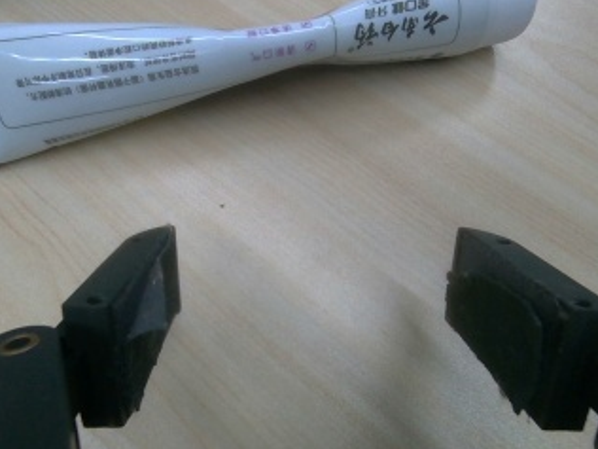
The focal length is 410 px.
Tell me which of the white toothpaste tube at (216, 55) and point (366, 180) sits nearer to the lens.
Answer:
the white toothpaste tube at (216, 55)
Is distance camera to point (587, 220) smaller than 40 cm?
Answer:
yes
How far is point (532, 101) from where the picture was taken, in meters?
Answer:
0.159 m
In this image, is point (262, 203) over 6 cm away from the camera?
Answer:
yes
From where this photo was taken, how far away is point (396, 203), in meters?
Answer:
0.139 m
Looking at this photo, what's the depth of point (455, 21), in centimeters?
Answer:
14.0 cm
